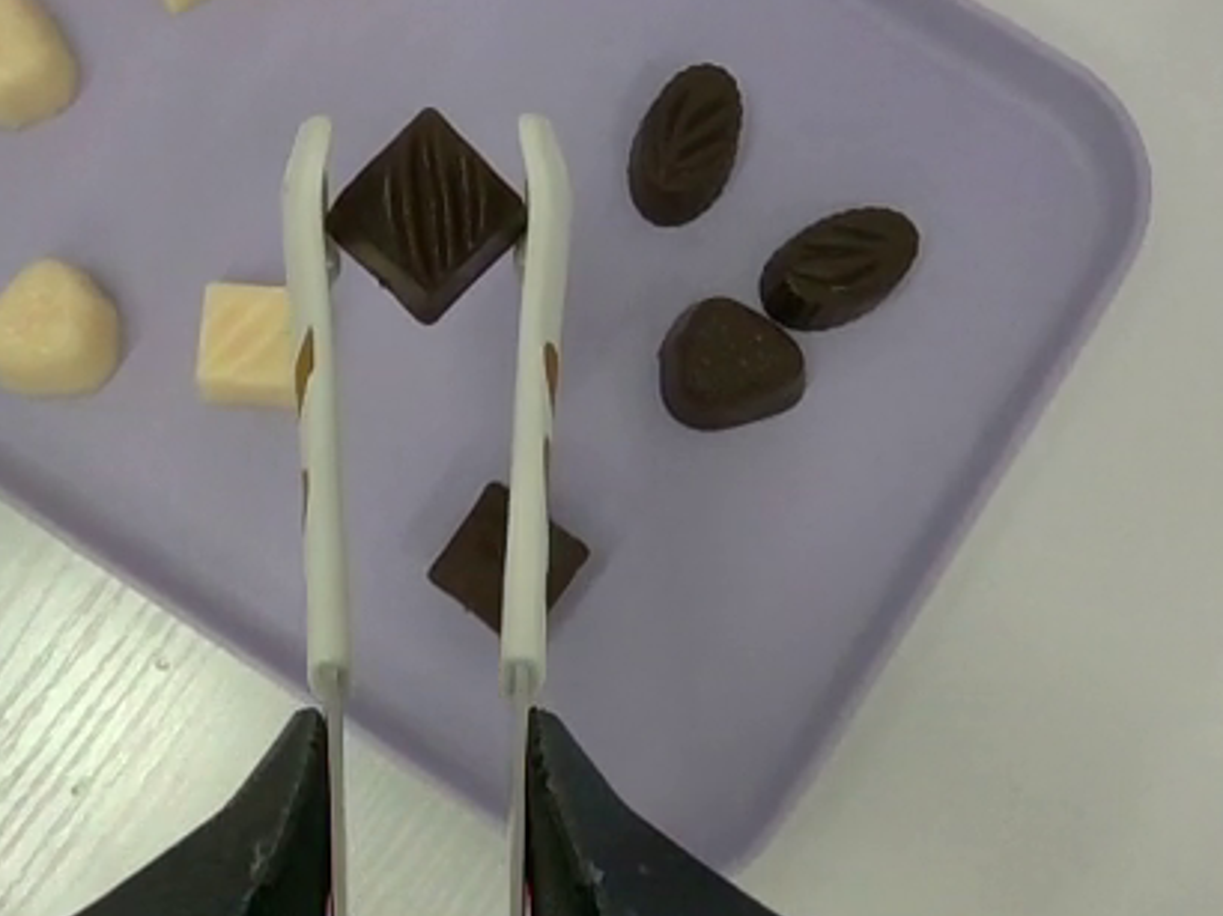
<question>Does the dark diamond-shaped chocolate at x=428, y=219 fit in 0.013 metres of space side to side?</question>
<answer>nope</answer>
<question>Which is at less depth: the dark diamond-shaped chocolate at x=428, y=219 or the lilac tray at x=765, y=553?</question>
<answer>dark diamond-shaped chocolate</answer>
